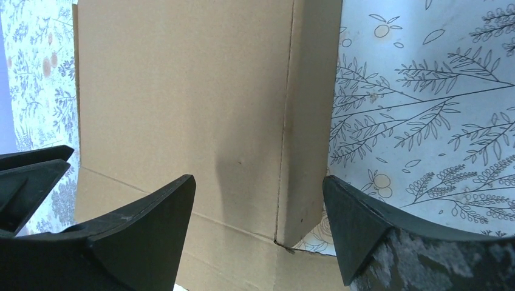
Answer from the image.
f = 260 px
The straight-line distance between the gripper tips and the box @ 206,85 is 0.07 m.
